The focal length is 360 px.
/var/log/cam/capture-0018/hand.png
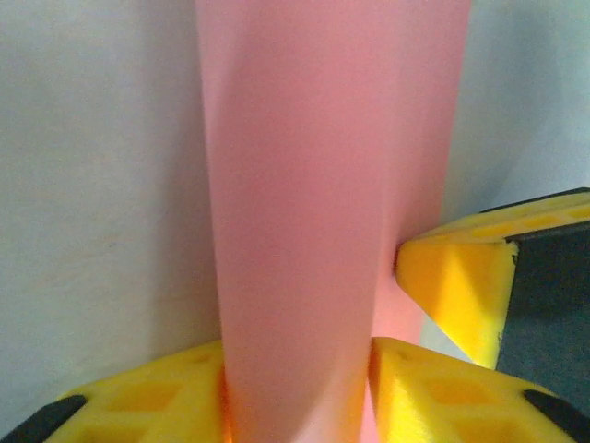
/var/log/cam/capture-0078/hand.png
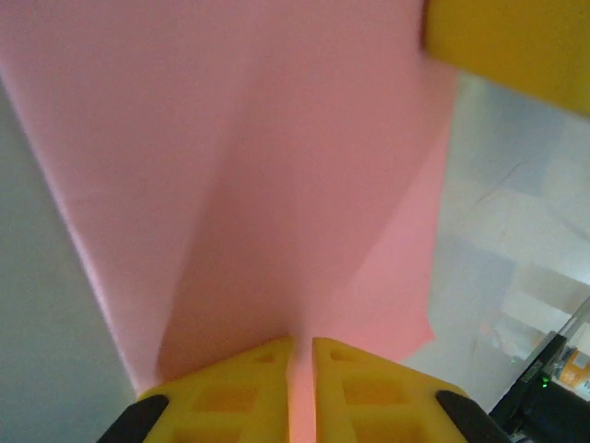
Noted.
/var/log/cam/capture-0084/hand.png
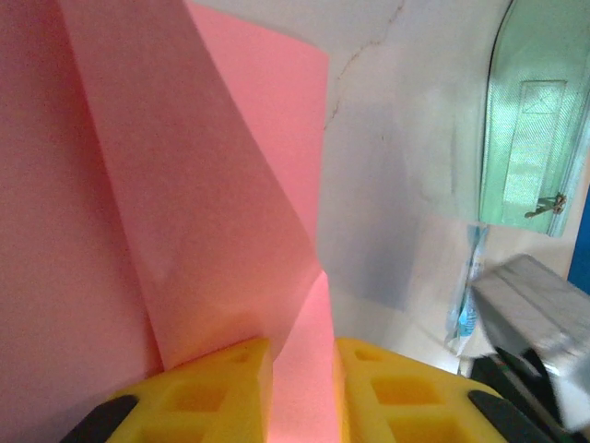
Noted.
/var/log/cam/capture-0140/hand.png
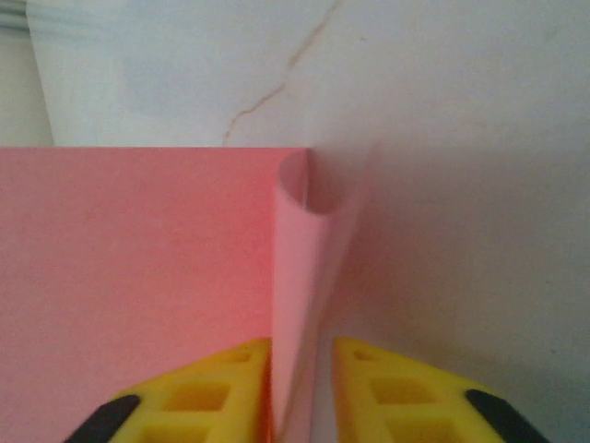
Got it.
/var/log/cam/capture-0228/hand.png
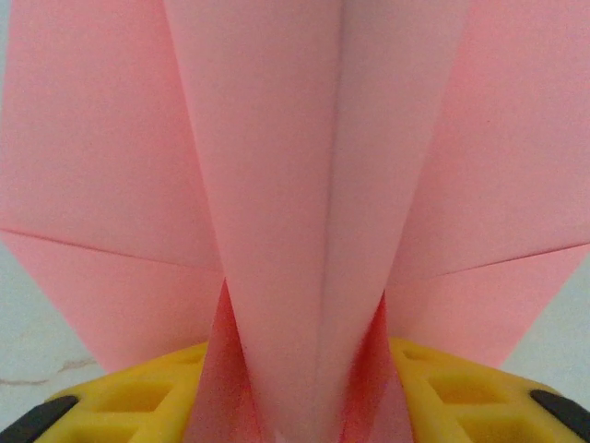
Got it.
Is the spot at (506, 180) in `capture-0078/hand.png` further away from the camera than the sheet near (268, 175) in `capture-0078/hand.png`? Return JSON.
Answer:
{"estimate": true}
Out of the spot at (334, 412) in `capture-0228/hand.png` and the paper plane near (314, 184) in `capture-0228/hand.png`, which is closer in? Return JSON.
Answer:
{"estimate": "paper plane near (314, 184) in `capture-0228/hand.png`"}
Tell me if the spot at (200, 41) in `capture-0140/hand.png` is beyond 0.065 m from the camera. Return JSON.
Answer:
{"estimate": true}
